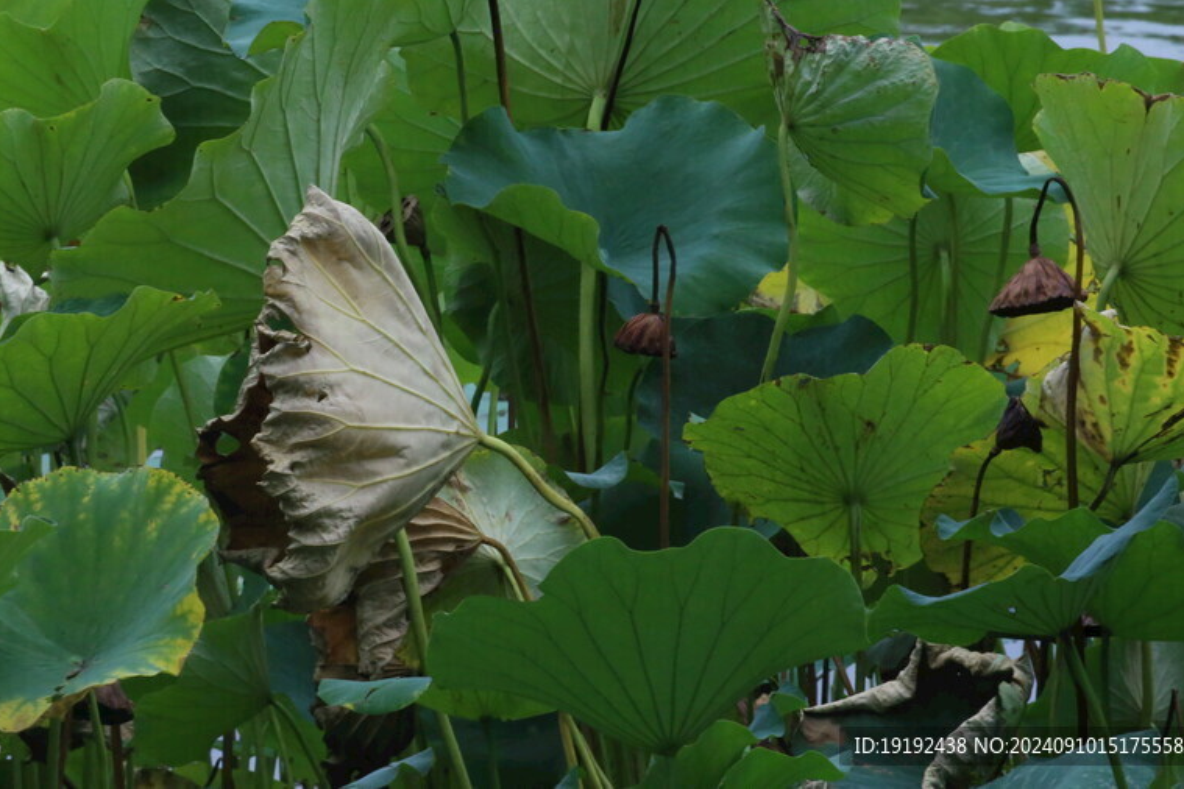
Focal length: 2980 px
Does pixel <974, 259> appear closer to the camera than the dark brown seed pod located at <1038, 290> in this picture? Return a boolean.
False
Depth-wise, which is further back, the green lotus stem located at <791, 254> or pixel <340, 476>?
The green lotus stem located at <791, 254>.
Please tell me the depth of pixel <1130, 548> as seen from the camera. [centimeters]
Approx. 274.9 cm.
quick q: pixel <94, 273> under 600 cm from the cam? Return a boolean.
True
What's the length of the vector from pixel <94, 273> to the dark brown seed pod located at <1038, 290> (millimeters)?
Approx. 976 mm.
